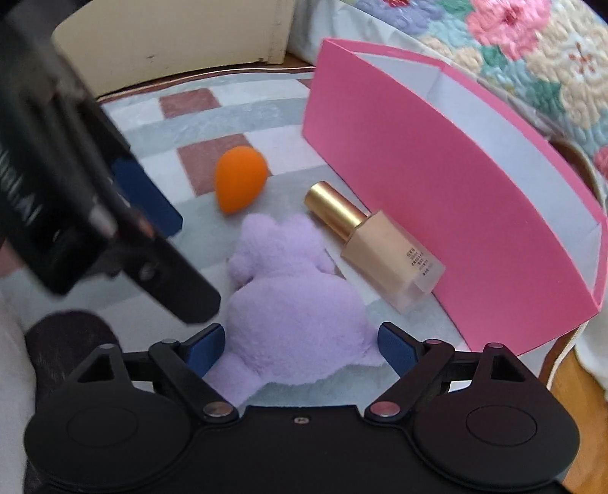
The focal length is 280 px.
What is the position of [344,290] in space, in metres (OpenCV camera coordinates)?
(0.022, 0.014, 0.141)

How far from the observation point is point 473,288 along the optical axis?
6.58 inches

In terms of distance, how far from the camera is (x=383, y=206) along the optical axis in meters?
0.219

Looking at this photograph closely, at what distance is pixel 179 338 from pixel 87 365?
91mm

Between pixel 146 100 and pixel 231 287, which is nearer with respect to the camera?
pixel 231 287

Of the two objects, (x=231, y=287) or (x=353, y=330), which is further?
(x=231, y=287)

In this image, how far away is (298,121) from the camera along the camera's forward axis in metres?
0.297

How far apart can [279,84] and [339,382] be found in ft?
1.253

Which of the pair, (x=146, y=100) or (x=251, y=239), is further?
(x=146, y=100)

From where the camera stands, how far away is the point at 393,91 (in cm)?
16.0

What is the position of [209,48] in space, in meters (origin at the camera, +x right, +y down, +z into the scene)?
(-0.140, -0.325, 0.323)

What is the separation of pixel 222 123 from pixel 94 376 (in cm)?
27.6

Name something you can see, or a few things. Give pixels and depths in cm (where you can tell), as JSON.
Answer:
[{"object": "purple plush toy", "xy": [300, 300], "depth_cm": 13.6}, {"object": "cream cabinet", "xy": [171, 38], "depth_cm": 27.4}, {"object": "floral quilt", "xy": [532, 65]}]

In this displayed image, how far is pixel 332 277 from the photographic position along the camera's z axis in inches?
5.78

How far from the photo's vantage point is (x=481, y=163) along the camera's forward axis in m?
0.129

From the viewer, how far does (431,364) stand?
77mm

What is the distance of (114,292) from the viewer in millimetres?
158

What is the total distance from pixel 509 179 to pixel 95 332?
25.8cm
